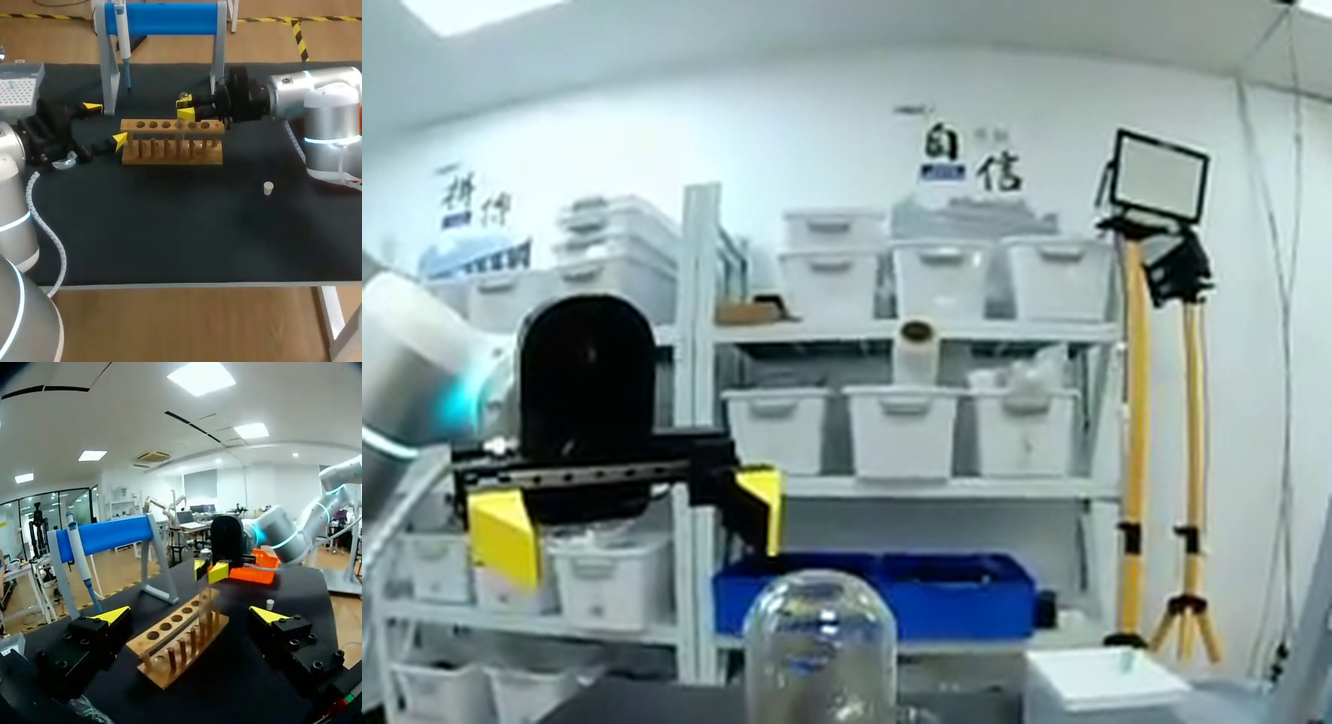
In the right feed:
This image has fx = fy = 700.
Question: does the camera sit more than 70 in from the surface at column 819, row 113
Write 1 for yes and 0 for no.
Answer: 1

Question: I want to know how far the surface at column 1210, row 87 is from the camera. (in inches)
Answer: ~97.5 in

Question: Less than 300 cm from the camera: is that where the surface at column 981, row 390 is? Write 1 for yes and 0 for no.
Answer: 1

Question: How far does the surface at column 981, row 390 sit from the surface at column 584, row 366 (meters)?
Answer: ~1.548 m

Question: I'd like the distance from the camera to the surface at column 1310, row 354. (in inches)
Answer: ~88.6 in

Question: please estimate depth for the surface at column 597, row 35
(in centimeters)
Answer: ~239.0 cm

